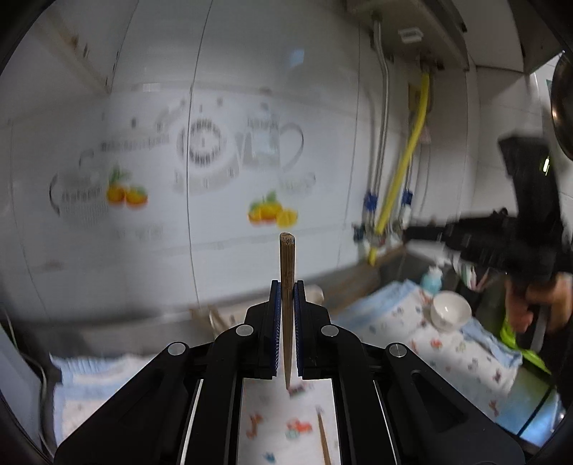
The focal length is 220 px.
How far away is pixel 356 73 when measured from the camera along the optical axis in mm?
369

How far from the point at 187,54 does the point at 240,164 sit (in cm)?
19.9

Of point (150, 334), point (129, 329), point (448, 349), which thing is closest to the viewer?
point (129, 329)

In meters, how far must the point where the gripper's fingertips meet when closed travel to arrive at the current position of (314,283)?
0.358

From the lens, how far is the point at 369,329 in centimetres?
47.0

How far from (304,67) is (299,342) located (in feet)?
1.344

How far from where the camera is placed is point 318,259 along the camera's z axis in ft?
1.586

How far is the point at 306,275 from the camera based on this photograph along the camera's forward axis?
18.89 inches

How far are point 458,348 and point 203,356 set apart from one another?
0.600m

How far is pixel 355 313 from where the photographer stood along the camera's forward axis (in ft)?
1.728

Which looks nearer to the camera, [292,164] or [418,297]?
[292,164]

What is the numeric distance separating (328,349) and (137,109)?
0.332 meters

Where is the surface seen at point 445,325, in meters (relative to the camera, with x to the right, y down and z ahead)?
(0.396, 0.236, 0.415)

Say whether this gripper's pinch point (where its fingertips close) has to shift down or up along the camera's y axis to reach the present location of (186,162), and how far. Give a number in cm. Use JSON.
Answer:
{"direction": "up", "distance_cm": 13.3}

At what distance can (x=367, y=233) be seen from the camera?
0.495 metres

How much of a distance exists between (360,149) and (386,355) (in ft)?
1.497

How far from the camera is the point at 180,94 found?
237 millimetres

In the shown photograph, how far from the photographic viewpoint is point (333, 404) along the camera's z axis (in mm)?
286

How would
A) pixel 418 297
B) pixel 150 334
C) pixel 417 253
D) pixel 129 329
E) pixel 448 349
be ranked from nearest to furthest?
pixel 129 329, pixel 150 334, pixel 448 349, pixel 418 297, pixel 417 253

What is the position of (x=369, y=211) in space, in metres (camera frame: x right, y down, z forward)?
(0.187, -0.046, 0.484)

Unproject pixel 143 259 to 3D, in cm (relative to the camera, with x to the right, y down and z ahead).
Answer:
(-22.3, 4.2, 28.5)

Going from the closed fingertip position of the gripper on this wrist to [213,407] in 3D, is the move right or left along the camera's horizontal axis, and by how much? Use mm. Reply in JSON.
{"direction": "left", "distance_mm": 20}

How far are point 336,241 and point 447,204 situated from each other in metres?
0.383

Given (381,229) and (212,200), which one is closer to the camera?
(212,200)

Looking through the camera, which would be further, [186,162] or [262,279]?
[262,279]

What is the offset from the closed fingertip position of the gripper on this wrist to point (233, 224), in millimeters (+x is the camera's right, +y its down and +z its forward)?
(-89, -47, 220)

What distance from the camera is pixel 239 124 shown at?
0.299 meters
